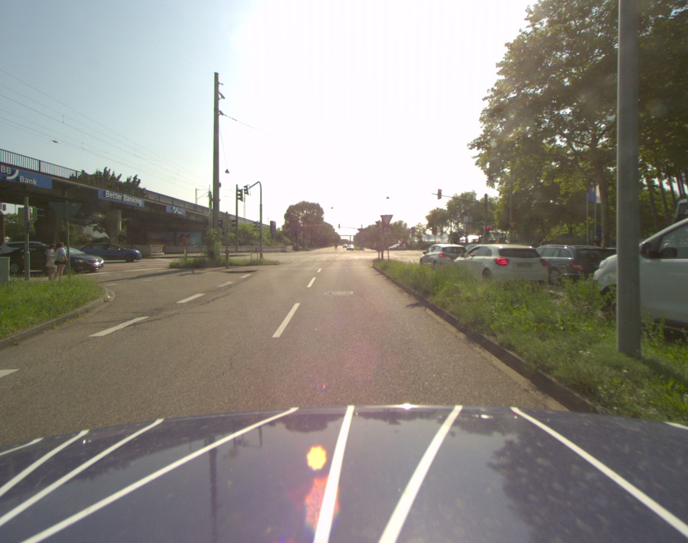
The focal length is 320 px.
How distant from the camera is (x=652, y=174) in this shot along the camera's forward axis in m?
18.6

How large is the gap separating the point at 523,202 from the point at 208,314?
51.3 meters

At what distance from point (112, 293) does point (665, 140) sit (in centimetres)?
2610

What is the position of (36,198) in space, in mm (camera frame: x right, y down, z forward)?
(-26442, -6315, 27573)

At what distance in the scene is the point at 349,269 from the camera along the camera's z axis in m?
19.9

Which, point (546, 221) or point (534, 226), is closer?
point (534, 226)

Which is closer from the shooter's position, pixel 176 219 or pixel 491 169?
pixel 491 169

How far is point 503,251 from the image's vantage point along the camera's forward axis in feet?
31.9

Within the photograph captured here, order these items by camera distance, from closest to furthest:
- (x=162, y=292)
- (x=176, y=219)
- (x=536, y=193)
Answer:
(x=162, y=292)
(x=536, y=193)
(x=176, y=219)

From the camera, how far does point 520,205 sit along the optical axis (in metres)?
50.4

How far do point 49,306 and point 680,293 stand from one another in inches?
448

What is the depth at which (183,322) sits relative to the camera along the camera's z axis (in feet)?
23.5

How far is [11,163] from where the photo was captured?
20.8m

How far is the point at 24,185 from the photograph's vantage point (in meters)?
21.6

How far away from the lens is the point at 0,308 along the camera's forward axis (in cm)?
674

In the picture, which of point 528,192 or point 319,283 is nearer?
point 319,283

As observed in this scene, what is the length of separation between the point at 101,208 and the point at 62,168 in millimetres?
11401

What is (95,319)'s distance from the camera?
776cm

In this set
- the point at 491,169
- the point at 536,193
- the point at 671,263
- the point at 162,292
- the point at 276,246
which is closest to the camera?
the point at 671,263

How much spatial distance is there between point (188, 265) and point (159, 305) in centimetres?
1192

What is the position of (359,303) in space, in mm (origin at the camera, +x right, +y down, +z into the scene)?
(430, 854, 8785)

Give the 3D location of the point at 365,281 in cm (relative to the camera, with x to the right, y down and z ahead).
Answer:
(91, 38, 1359)

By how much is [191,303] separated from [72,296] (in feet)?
8.87
